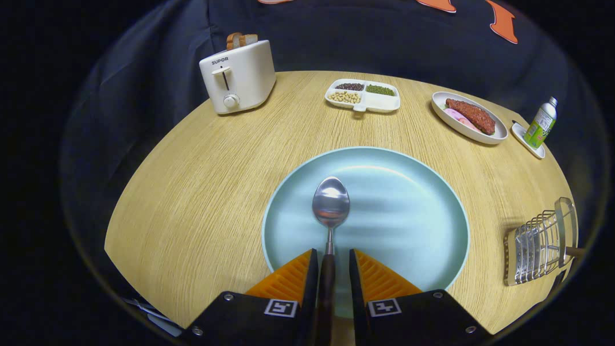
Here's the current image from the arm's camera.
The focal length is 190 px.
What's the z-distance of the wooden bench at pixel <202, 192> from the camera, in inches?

approx. 9.1 inches

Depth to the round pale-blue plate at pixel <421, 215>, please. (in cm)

approx. 17.0 centimetres

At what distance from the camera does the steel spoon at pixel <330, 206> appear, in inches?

approx. 7.3 inches

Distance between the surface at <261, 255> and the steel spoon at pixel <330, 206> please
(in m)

approx. 0.091 metres

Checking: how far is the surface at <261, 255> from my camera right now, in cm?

approx. 16.8 centimetres

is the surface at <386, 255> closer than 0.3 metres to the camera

yes

